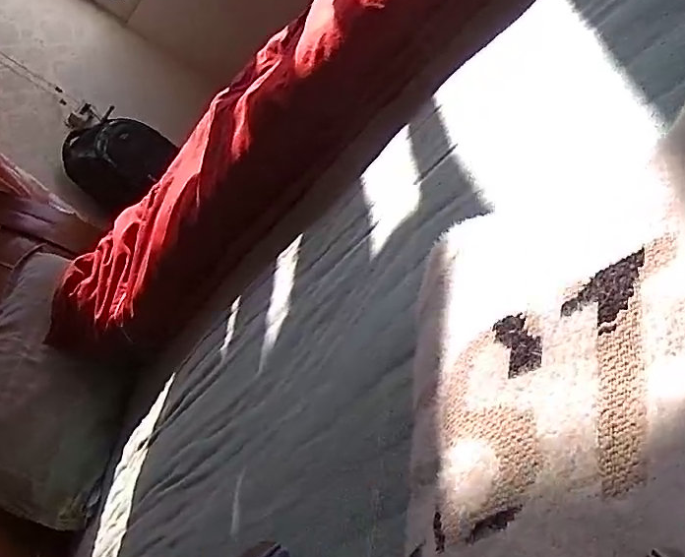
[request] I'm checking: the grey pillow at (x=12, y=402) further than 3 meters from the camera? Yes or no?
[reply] no
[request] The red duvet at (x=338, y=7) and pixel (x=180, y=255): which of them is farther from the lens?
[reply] pixel (x=180, y=255)
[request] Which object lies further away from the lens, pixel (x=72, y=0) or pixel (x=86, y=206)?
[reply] pixel (x=72, y=0)
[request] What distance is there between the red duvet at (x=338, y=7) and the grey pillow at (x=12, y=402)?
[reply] 0.98 meters
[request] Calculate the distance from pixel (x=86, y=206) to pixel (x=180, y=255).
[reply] 1.03 meters
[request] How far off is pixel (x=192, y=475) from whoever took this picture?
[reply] 0.84 meters
